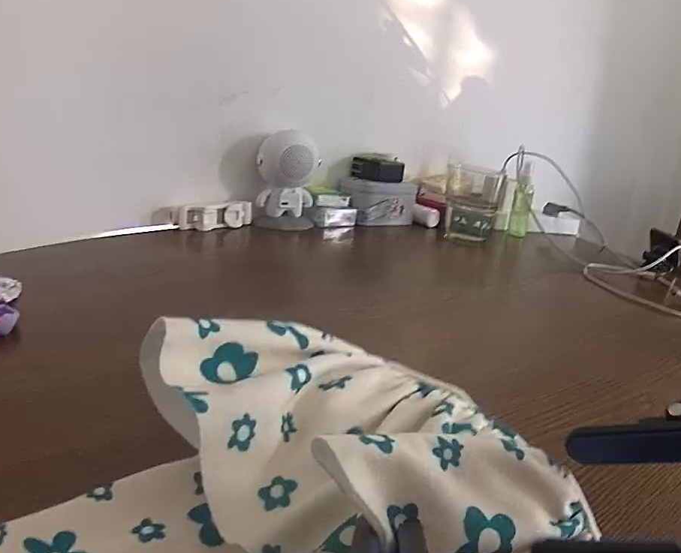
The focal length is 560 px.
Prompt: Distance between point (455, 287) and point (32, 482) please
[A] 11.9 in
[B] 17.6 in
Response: B

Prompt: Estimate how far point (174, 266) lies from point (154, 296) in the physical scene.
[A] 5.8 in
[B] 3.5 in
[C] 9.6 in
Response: B

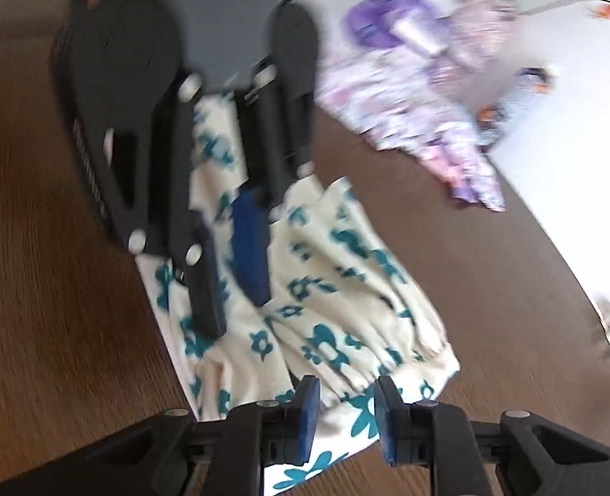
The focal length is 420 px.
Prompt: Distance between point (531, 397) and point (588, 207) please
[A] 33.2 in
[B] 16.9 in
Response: B

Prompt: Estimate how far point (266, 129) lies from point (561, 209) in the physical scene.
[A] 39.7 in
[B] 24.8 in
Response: B

